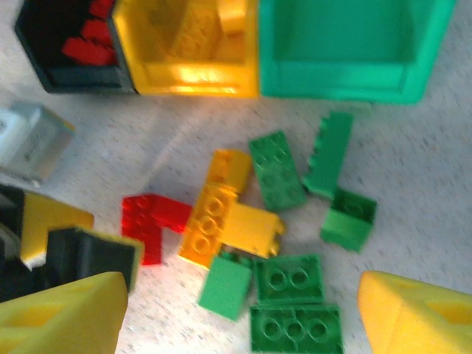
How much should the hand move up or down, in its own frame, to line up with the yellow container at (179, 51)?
6.1 cm up

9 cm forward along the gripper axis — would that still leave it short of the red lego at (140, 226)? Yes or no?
Yes

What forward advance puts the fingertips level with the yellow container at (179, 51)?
24.2 cm

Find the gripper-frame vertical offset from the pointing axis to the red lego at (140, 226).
7.6 cm down

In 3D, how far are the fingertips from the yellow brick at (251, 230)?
12.2 cm

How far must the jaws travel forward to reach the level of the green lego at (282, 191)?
13.3 cm

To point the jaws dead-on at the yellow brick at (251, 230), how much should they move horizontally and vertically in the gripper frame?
0.9 cm right, 5.6 cm down

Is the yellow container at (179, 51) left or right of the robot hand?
Left

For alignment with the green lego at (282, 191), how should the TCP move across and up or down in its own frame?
3.4 cm right, 3.7 cm down

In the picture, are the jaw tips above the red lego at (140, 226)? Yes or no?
No

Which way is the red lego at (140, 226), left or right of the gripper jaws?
Left

